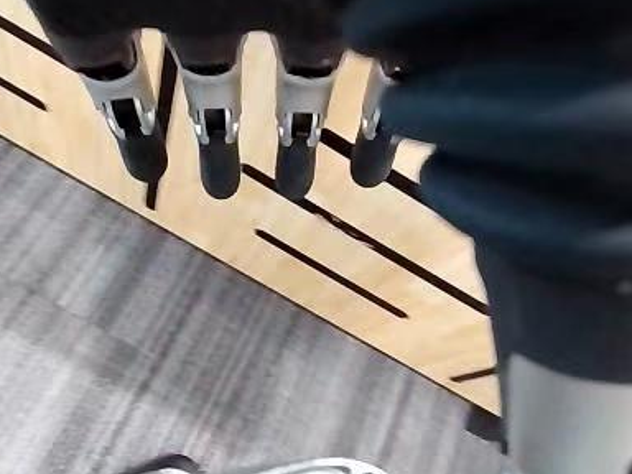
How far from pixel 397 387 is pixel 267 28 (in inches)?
29.48

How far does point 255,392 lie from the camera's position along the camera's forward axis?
695 mm

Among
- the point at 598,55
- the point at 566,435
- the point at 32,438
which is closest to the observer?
the point at 598,55

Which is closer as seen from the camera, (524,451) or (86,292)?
(524,451)

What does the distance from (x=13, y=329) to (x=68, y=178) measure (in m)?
0.240

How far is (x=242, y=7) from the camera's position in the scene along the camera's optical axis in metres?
0.077

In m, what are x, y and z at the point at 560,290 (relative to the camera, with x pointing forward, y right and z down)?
(0.066, 0.031, 0.007)

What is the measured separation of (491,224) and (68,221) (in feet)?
2.433

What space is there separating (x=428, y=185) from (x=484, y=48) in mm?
29

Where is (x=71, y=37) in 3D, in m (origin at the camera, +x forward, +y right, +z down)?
(0.089, -0.043, -0.034)

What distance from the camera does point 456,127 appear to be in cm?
6.9

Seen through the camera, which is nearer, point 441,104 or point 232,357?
point 441,104

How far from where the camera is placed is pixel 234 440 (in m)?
0.658

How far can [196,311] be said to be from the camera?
2.341ft

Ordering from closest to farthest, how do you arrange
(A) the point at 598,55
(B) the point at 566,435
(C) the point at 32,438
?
(A) the point at 598,55, (B) the point at 566,435, (C) the point at 32,438

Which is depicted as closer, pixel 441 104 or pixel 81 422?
pixel 441 104

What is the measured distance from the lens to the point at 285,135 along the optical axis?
0.566ft

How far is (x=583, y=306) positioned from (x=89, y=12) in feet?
0.274

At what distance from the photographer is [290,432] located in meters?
0.688

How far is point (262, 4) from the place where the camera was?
7.6 centimetres

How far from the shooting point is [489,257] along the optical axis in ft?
0.268

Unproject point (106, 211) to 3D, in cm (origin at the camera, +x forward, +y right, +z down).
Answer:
(73.0, -31.4, -3.8)

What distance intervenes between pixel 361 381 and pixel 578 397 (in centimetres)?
71.2
